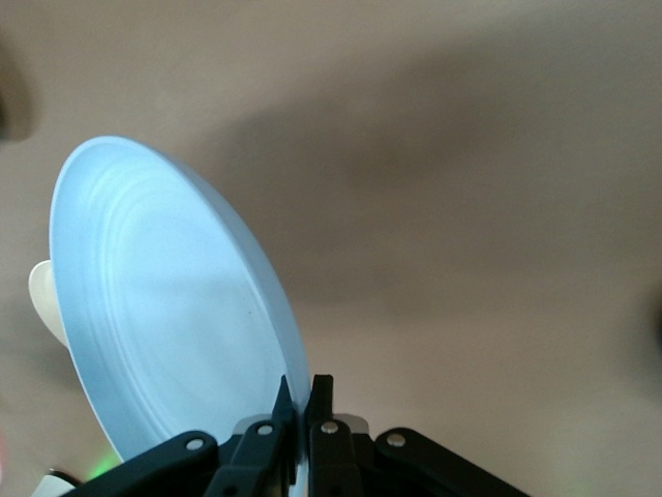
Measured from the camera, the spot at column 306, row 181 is 39 cm away.
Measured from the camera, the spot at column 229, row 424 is 21 cm away.
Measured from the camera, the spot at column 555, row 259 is 35 cm away.
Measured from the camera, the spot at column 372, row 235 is 40 cm away.
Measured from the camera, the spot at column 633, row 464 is 43 cm away.
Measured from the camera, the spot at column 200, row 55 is 37 cm away.
